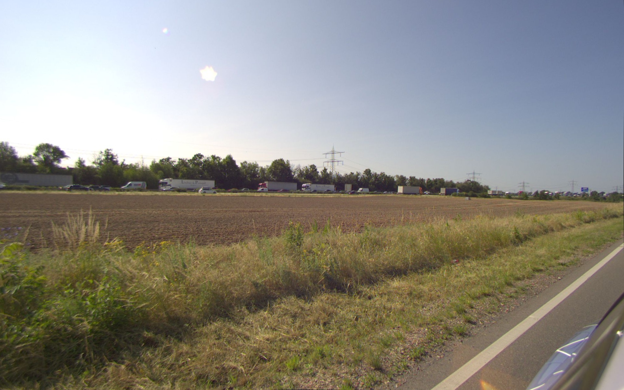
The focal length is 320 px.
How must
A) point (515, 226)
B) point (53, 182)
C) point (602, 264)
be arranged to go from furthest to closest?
point (53, 182)
point (515, 226)
point (602, 264)

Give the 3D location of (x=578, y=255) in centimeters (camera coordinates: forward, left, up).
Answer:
(810, -680, -156)

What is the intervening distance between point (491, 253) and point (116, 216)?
1798 cm

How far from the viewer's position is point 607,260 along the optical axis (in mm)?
7591

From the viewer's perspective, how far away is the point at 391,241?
8144mm

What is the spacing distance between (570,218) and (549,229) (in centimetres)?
623

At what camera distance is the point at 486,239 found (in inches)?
385

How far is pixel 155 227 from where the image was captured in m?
13.2

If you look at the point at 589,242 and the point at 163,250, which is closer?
the point at 163,250

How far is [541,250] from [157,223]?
14516 mm

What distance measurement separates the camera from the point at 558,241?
1081 centimetres

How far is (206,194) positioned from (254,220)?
192 feet

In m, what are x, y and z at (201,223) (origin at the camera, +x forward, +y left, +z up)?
(14.80, 4.91, -1.44)

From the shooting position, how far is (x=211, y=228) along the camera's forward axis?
42.2ft

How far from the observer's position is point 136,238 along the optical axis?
33.1 feet

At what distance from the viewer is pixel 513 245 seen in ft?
33.3

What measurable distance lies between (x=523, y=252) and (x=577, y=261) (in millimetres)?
1611

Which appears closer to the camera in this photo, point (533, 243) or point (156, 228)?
point (533, 243)

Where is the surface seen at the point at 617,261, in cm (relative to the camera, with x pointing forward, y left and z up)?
(749, -720, -157)

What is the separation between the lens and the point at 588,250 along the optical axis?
8.86 m

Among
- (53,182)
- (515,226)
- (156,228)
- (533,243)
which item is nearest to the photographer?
(533,243)

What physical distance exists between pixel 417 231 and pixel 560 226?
1067 centimetres

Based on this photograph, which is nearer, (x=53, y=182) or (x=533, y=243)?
(x=533, y=243)
